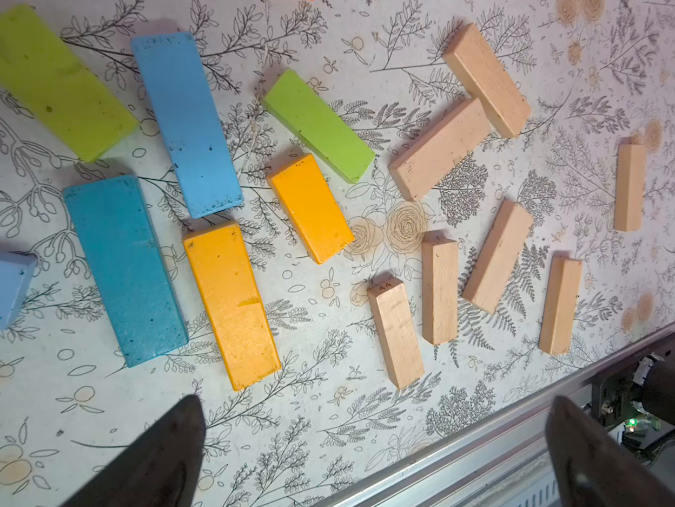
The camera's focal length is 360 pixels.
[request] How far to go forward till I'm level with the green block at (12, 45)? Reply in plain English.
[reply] Around 0.104 m forward.
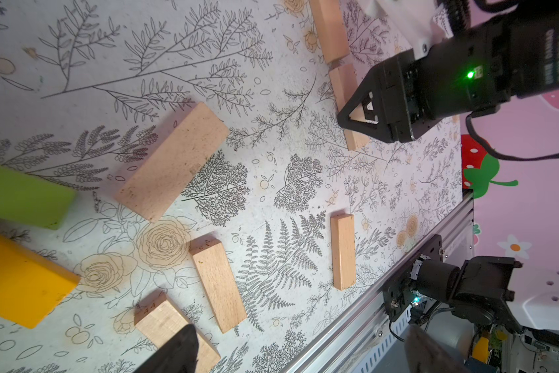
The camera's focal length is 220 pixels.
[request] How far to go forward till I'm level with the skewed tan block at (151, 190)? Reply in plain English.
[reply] Around 0.082 m forward.
